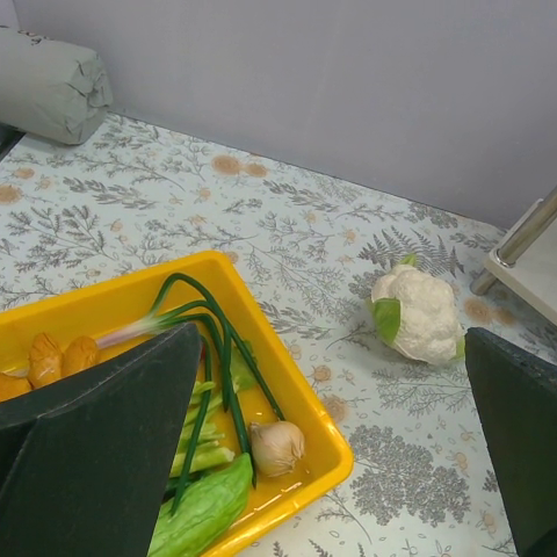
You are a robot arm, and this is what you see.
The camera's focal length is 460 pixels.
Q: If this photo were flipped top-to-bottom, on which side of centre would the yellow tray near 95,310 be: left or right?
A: Left.
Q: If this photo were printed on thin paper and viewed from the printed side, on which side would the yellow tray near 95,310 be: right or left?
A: Left.
